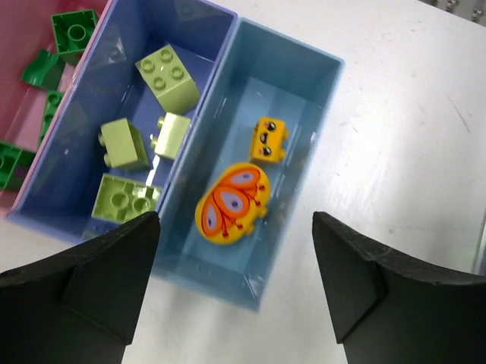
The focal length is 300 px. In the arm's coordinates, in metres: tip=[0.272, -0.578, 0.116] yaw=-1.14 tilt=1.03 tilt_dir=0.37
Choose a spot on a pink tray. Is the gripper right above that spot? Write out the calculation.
Pink tray: pixel (19, 114)
Where the gripper would land: (229, 221)
Error right in the picture: about -0.165 m
Error up in the picture: about 0.086 m
Picture right, in the arm's axes = (cos(yaw), sin(yaw)) = (cos(-1.14), sin(-1.14)) = (0.418, -0.909)
Picture up, in the arm's axes = (-sin(yaw), cos(yaw)) = (0.909, 0.418)
Move = error right * picture right + error up * picture up = -0.165 * (0.418, -0.909) + 0.086 * (0.909, 0.418) = (0.009, 0.186) m
Target = tip + move = (0.272, -0.578) + (0.009, 0.186) = (0.281, -0.392) m
Length of the move = sqrt(0.009^2 + 0.186^2) = 0.186 m
Lined up (within 0.02 m)? 0.186 >= 0.02, so no
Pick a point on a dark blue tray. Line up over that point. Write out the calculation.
Dark blue tray: pixel (190, 38)
Where the gripper would land: (229, 221)
Error right in the picture: about -0.031 m
Error up in the picture: about 0.143 m
Picture right, in the arm's axes = (cos(yaw), sin(yaw)) = (cos(-1.14), sin(-1.14)) = (0.418, -0.909)
Picture up, in the arm's axes = (-sin(yaw), cos(yaw)) = (0.909, 0.418)
Move = error right * picture right + error up * picture up = -0.031 * (0.418, -0.909) + 0.143 * (0.909, 0.418) = (0.117, 0.088) m
Target = tip + move = (0.272, -0.578) + (0.117, 0.088) = (0.389, -0.490) m
Length of the move = sqrt(0.117^2 + 0.088^2) = 0.146 m
Lined up before the move (within 0.02 m)? 0.146 >= 0.02, so no
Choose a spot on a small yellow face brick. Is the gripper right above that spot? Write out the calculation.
Small yellow face brick: pixel (269, 139)
Where the gripper would land: (229, 221)
Error right in the picture: about 0.028 m
Error up in the picture: about 0.060 m
Picture right, in the arm's axes = (cos(yaw), sin(yaw)) = (cos(-1.14), sin(-1.14)) = (0.418, -0.909)
Picture up, in the arm's axes = (-sin(yaw), cos(yaw)) = (0.909, 0.418)
Move = error right * picture right + error up * picture up = 0.028 * (0.418, -0.909) + 0.060 * (0.909, 0.418) = (0.066, 0.000) m
Target = tip + move = (0.272, -0.578) + (0.066, 0.000) = (0.338, -0.578) m
Length of the move = sqrt(0.066^2 + 0.000^2) = 0.066 m
Lined up (within 0.02 m)? 0.066 >= 0.02, so no
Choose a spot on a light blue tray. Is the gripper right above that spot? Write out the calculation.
Light blue tray: pixel (281, 83)
Where the gripper would land: (229, 221)
Error right in the picture: about 0.043 m
Error up in the picture: about 0.113 m
Picture right, in the arm's axes = (cos(yaw), sin(yaw)) = (cos(-1.14), sin(-1.14)) = (0.418, -0.909)
Picture up, in the arm's axes = (-sin(yaw), cos(yaw)) = (0.909, 0.418)
Move = error right * picture right + error up * picture up = 0.043 * (0.418, -0.909) + 0.113 * (0.909, 0.418) = (0.121, 0.008) m
Target = tip + move = (0.272, -0.578) + (0.121, 0.008) = (0.393, -0.570) m
Length of the move = sqrt(0.121^2 + 0.008^2) = 0.121 m
Lined up (within 0.02 m)? 0.121 >= 0.02, so no
